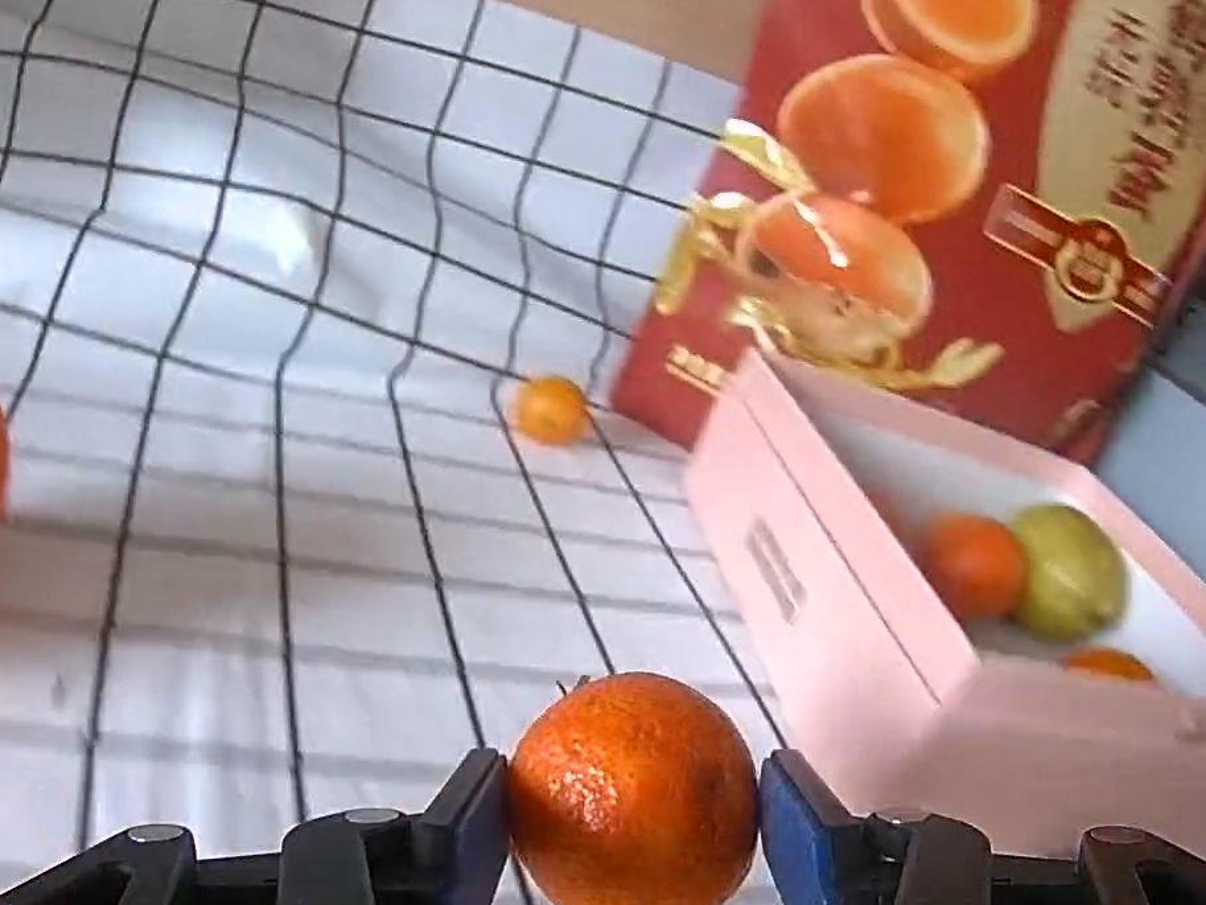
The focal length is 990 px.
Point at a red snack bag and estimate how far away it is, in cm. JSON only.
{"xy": [1017, 69], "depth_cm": 37.5}
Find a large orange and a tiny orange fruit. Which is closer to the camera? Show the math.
Large orange: pixel (628, 784), depth ≈ 13.4 cm
Tiny orange fruit: pixel (972, 558), depth ≈ 37.9 cm
Depths: 13.4 < 37.9
Closer: large orange
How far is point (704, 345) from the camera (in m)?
0.443
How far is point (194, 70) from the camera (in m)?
0.359
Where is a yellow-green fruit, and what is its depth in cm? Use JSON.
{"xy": [1075, 593], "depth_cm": 39.4}
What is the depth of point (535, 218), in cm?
45.8
